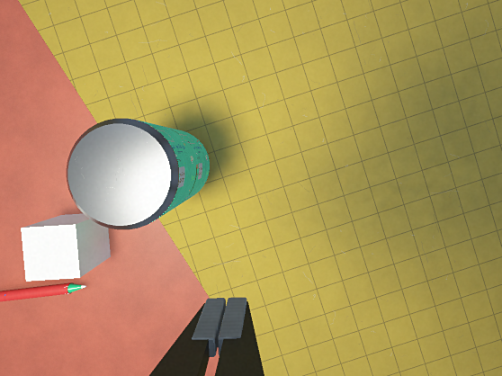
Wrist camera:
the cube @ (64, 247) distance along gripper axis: 116 millimetres
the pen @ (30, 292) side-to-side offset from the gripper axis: 225 millimetres to the left
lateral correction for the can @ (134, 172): left
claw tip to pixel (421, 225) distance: 249 millimetres
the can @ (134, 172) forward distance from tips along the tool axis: 59 millimetres
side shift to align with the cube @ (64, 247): 161 millimetres to the left
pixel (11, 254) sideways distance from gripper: 253 millimetres to the left
